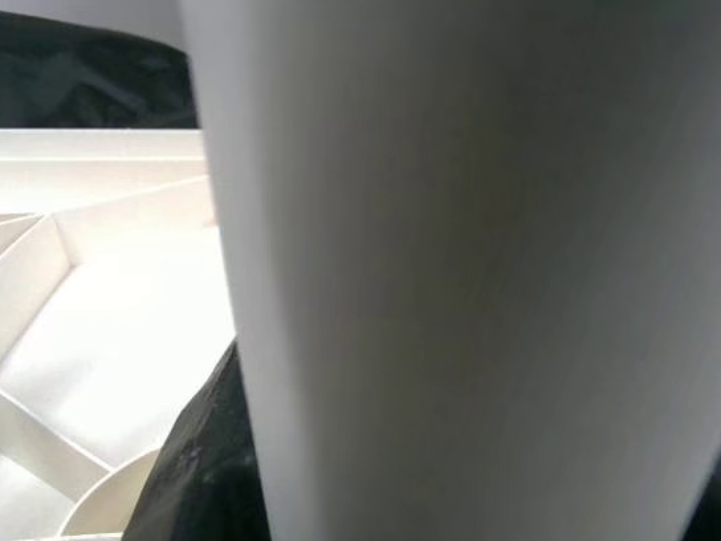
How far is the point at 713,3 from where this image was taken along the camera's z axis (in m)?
0.040

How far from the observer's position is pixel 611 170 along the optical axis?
45mm

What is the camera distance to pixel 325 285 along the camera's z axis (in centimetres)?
5.3

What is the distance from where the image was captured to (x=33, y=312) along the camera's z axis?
278mm

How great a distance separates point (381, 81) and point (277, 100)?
0.010m

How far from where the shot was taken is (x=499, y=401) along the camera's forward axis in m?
0.055

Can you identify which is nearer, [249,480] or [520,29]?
[520,29]

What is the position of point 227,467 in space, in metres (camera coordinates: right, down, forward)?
(-0.015, 0.022, 0.062)

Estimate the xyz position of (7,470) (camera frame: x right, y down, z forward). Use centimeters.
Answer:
(-13.7, 7.7, 21.6)

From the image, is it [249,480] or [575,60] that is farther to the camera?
[249,480]

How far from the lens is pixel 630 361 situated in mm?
53

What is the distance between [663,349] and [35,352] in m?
0.278

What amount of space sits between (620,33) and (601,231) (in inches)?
0.65

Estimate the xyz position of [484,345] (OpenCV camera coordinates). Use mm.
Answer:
(12, 7, 52)

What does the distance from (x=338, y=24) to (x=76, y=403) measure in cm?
23.9

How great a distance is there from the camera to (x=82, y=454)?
207 millimetres

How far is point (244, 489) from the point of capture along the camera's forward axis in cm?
6.3

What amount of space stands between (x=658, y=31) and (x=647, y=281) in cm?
2.2

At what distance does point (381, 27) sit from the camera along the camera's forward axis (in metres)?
0.043

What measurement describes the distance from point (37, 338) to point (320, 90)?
0.893 ft
